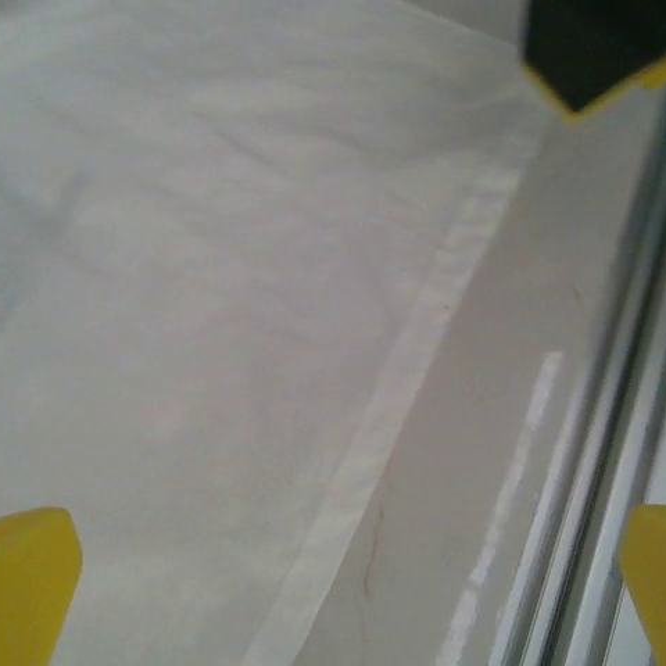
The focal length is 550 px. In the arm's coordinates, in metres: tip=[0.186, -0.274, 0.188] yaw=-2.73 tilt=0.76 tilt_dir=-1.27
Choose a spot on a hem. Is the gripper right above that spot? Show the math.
Hem: pixel (368, 444)
Where the gripper would land: (314, 517)
Offset right in the picture ≈ 0.026 m
Offset up in the picture ≈ 0.034 m
Picture right, in the arm's axes = (cos(yaw), sin(yaw)) = (cos(-2.73), sin(-2.73)) = (-0.916, -0.400)
Picture up, in the arm's axes = (-sin(yaw), cos(yaw)) = (0.400, -0.916)
Move = offset right * picture right + offset up * picture up = 0.026 * (-0.916, -0.400) + 0.034 * (0.400, -0.916) = (-0.010, -0.042) m
Goal = tip + move = (0.186, -0.274) + (-0.010, -0.042) = (0.176, -0.316) m
Distance to move = sqrt((-0.010)^2 + (-0.042)^2) = 0.043 m
Lined up (within 0.02 m)? 0.043 >= 0.02, so no
